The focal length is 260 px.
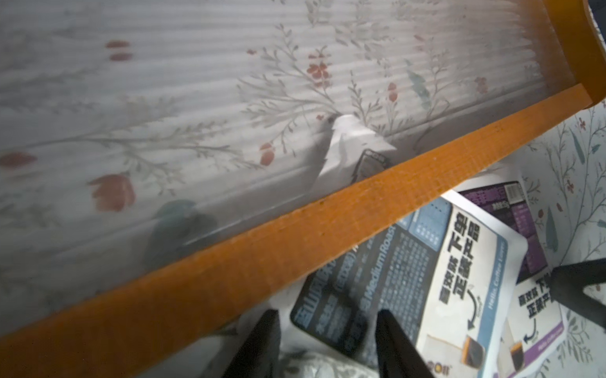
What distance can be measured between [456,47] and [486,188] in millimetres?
96

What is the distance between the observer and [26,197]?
8.2 cm

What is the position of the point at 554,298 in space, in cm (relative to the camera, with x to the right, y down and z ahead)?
(15.1, 6.1, 14.8)

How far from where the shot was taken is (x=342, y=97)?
12.9 cm

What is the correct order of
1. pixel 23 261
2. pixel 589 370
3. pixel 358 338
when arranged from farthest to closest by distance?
pixel 589 370 > pixel 358 338 > pixel 23 261

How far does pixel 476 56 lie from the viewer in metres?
0.179

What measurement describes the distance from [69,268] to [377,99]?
138mm

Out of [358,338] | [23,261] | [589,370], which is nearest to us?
[23,261]

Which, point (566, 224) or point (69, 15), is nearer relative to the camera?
point (69, 15)

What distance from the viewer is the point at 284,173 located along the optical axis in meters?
0.112

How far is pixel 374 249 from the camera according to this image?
4.45 inches

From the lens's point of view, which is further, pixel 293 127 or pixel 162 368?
pixel 293 127

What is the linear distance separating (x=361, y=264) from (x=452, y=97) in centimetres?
12.4

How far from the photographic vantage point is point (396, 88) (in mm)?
144

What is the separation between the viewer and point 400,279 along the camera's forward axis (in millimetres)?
114

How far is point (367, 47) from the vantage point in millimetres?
140

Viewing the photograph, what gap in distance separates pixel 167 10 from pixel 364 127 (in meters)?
0.095

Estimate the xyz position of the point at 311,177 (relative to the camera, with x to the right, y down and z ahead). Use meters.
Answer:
(0.004, -0.005, 0.116)

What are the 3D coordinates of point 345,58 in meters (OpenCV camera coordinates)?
(0.023, -0.064, 0.133)

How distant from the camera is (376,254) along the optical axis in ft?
0.371

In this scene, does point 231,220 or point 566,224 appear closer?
point 231,220

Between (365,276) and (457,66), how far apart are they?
0.492 feet

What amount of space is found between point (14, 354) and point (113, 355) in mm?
17
